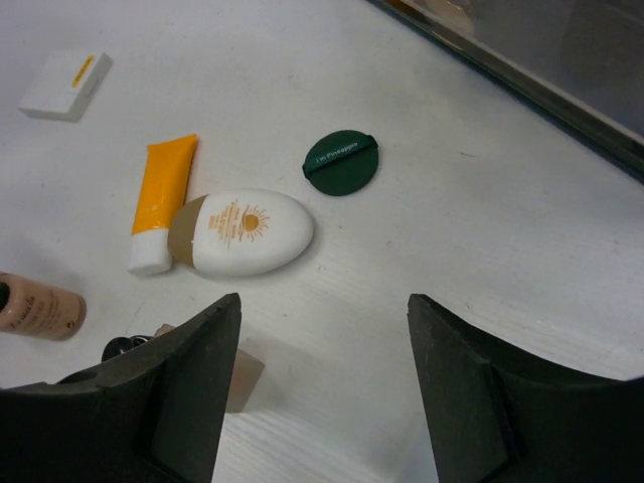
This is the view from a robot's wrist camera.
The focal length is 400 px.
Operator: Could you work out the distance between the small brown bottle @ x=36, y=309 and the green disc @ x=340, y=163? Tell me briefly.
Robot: Estimated: 221 millimeters.
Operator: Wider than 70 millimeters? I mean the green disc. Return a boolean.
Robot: False
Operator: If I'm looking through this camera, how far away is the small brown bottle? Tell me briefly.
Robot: Maybe 254 millimeters.
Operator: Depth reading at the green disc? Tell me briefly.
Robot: Maybe 269 millimeters.
